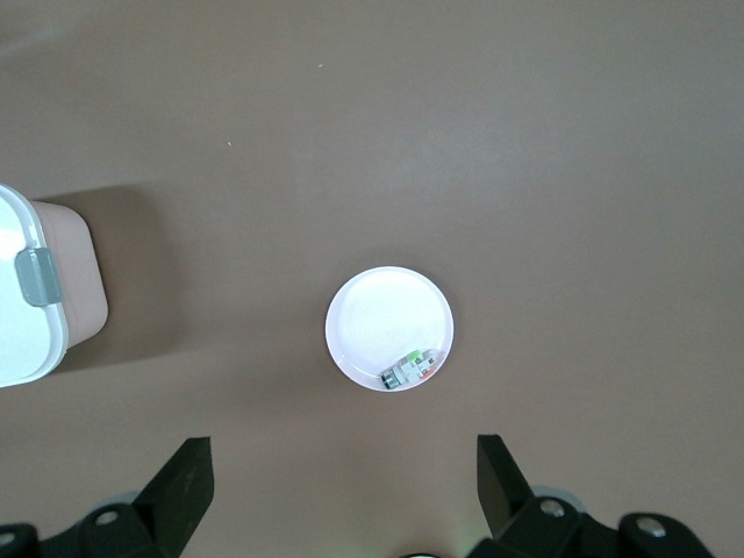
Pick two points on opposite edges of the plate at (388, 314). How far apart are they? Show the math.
Actual size: about 18.3 cm
Edges: (326, 328), (452, 328)
Apparent size = 452 - 326 = 126 px
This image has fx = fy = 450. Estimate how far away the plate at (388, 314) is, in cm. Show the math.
Depth = focal length * actual size / apparent size = 450 * 18.3 / 126 = 65.4 cm
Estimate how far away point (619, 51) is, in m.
0.61
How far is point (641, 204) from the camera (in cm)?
63.7
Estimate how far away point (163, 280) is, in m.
0.66
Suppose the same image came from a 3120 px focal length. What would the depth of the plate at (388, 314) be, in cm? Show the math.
Depth = focal length * actual size / apparent size = 3120 * 18.3 / 126 = 453.1 cm
